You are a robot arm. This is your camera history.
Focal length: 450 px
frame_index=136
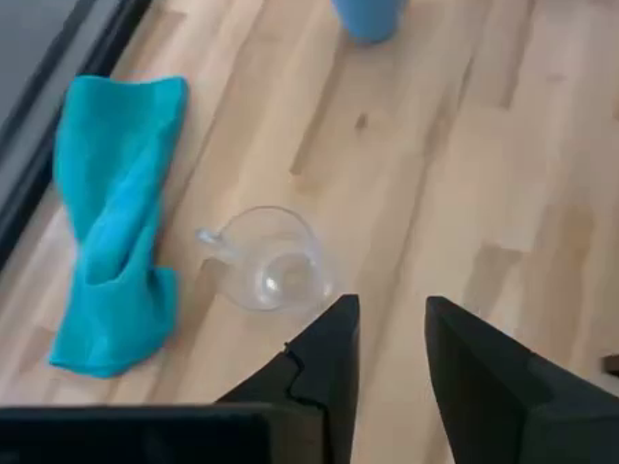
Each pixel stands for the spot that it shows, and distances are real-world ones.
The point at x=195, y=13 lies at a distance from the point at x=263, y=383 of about 52.2 cm.
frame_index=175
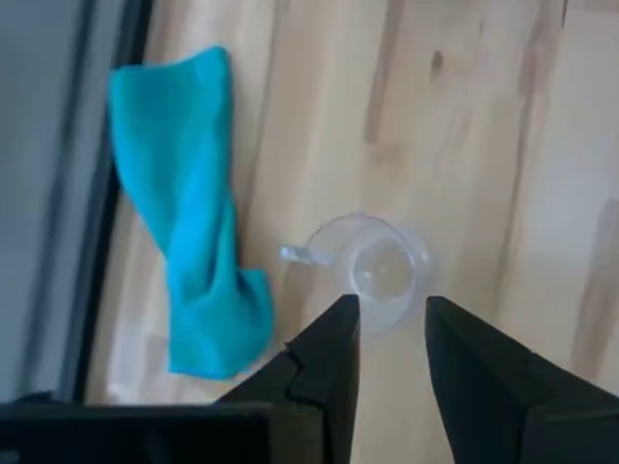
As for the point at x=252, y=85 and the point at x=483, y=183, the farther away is the point at x=252, y=85.
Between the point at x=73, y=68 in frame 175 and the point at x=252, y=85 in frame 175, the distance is 26.6 cm.
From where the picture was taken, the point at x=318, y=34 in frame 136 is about 46.0 cm away.
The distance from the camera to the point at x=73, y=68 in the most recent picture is 53.5 cm.
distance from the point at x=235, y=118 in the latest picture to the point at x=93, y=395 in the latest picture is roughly 29.2 cm
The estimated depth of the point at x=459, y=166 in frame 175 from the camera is 32.2 cm.
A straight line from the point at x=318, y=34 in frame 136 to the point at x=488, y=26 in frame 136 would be 17.1 cm long.
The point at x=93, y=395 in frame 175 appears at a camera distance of 43.7 cm.
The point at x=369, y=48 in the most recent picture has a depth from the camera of 35.6 cm.
